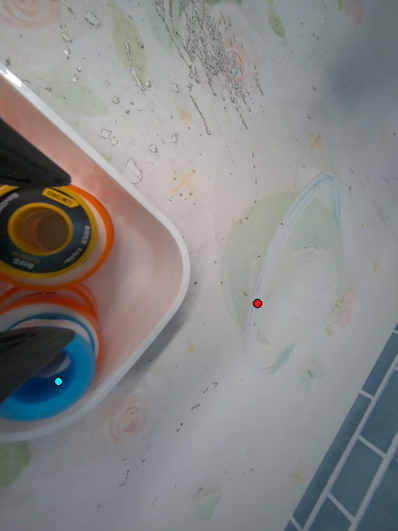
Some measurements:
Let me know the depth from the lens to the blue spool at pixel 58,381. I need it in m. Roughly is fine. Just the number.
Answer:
0.14
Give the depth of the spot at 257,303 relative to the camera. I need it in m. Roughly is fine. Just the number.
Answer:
0.28
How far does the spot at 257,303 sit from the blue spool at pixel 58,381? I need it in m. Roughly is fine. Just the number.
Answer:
0.21
